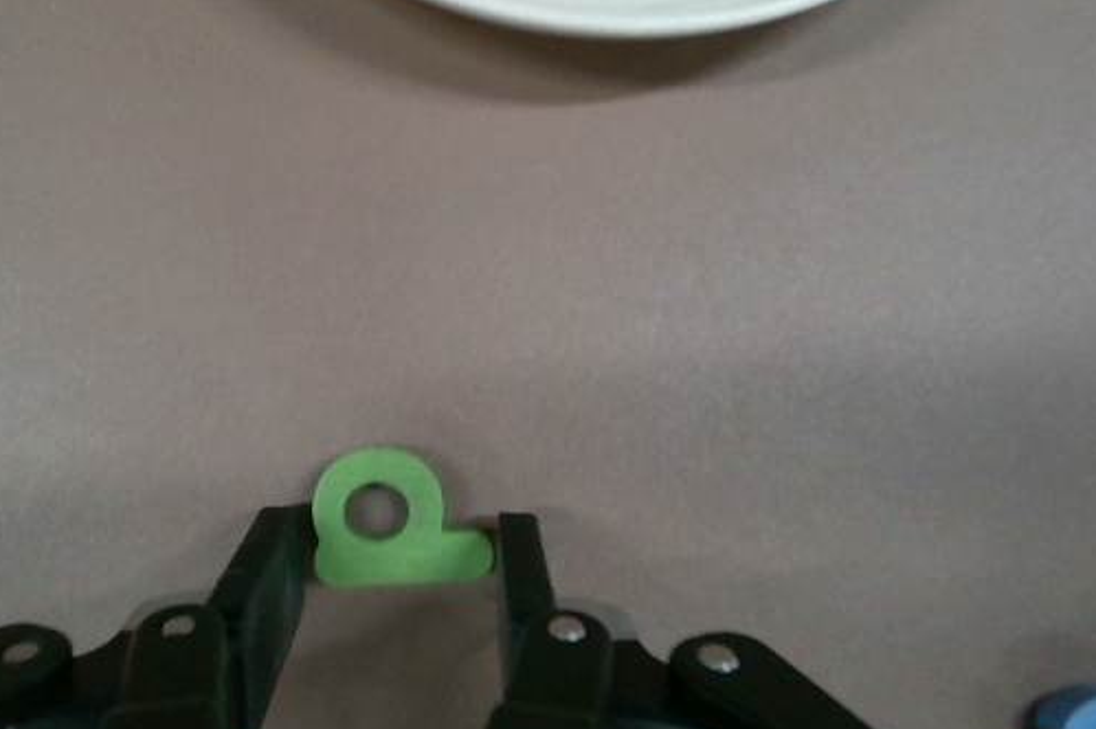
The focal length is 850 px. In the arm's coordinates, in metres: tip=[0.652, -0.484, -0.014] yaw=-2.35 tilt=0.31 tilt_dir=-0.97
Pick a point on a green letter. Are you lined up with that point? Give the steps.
Green letter: at (387, 528)
Where the gripper would land: (395, 592)
Error right in the picture ≈ -0.001 m
Error up in the picture ≈ 0.013 m
Picture right, in the arm's axes = (cos(yaw), sin(yaw)) = (cos(-2.35), sin(-2.35)) = (-0.703, -0.711)
Picture up, in the arm's axes = (-sin(yaw), cos(yaw)) = (0.711, -0.703)
Move = error right · picture right + error up · picture up = -0.001 · (-0.703, -0.711) + 0.013 · (0.711, -0.703) = (0.010, -0.008) m
Goal = tip + move = (0.652, -0.484) + (0.010, -0.008) = (0.662, -0.492) m
Length of the move = √(0.010² + (-0.008)²) = 0.013 m
Lined up (within 0.02 m)? 0.013 < 0.02, so yes
